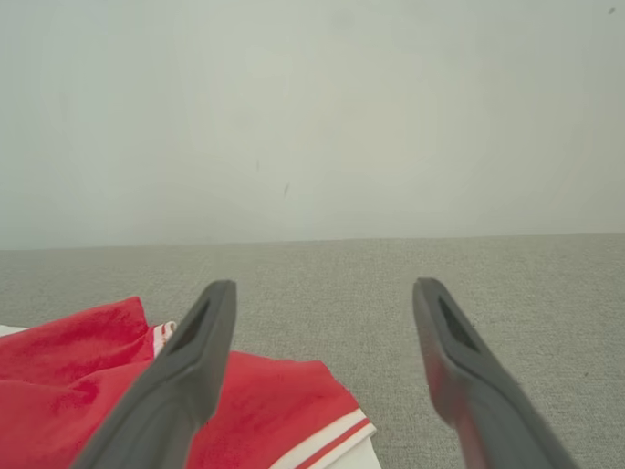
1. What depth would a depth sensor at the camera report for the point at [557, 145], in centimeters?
52.1 centimeters
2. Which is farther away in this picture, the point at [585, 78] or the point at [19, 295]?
the point at [585, 78]
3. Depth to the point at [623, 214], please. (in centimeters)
54.8 centimeters
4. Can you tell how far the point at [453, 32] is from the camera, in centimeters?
48.2 centimeters
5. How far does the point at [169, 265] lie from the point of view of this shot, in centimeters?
42.0 centimeters
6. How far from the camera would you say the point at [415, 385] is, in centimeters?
26.0 centimeters
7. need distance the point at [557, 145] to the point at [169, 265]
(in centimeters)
45.6 centimeters
